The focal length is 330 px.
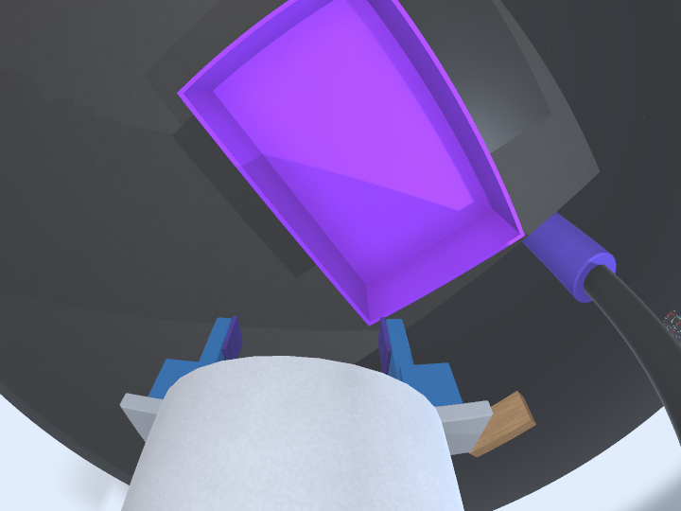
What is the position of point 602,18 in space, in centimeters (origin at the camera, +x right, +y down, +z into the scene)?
(107.7, -97.2, 81.7)

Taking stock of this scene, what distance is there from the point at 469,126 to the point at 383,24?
0.451 feet

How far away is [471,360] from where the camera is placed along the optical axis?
1.64m

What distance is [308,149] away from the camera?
33.8 centimetres

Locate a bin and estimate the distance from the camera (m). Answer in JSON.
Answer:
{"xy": [357, 148], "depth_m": 0.338}

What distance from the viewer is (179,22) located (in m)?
0.27

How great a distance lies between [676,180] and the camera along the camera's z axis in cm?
112.5

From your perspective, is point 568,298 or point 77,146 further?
point 568,298

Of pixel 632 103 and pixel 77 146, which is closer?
pixel 77 146

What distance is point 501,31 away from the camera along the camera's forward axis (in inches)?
10.76

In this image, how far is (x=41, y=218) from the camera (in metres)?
0.37

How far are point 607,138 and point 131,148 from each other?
163.9 cm

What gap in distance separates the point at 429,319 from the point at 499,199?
126.3 centimetres

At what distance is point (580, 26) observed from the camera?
0.85 metres

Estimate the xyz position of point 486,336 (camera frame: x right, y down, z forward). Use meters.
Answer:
(0.745, 0.413, 1.560)

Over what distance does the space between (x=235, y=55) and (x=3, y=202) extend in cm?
49.1

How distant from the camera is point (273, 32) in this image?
25.5 cm

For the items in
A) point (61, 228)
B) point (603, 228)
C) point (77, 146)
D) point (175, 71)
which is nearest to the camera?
point (175, 71)
